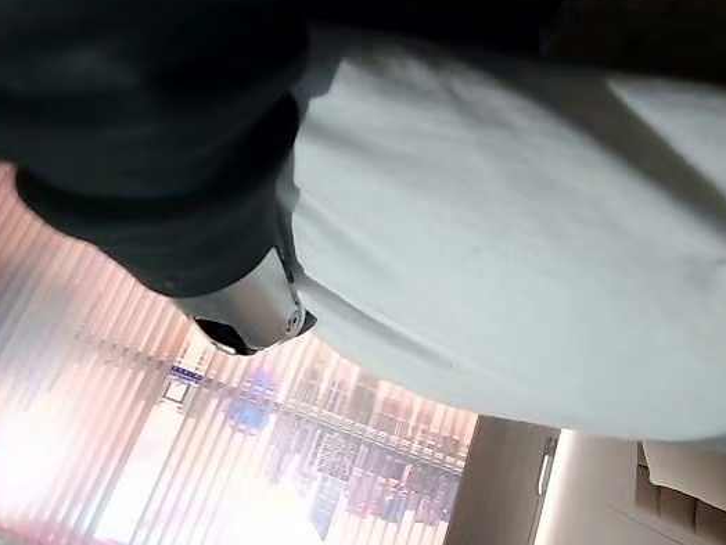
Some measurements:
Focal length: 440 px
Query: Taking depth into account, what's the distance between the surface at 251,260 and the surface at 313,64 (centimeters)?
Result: A string stretched from the surface at 251,260 to the surface at 313,64 would measure 5.0 cm.
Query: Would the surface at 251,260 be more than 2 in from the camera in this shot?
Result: yes
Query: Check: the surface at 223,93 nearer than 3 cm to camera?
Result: no
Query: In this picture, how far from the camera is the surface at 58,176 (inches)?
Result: Measured from the camera, the surface at 58,176 is 3.1 in away.
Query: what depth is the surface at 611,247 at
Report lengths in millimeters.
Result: The depth of the surface at 611,247 is 98 mm.
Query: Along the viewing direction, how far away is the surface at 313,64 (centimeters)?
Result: The z-distance from the camera to the surface at 313,64 is 9.3 cm.
